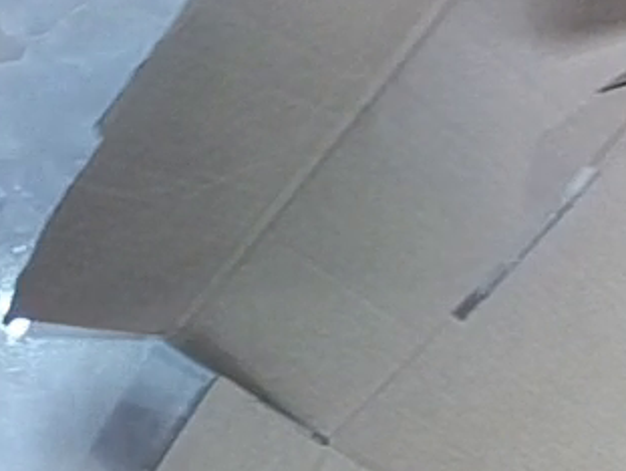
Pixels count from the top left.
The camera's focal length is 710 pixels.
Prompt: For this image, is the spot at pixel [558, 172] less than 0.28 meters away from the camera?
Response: Yes

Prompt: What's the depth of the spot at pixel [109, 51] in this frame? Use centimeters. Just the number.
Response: 23.3

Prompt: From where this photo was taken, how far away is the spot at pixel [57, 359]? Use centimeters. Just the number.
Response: 20.9

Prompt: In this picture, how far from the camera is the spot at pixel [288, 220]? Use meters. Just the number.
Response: 0.198

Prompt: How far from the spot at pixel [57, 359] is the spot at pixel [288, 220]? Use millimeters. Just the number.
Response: 85

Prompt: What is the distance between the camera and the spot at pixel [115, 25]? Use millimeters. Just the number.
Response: 235

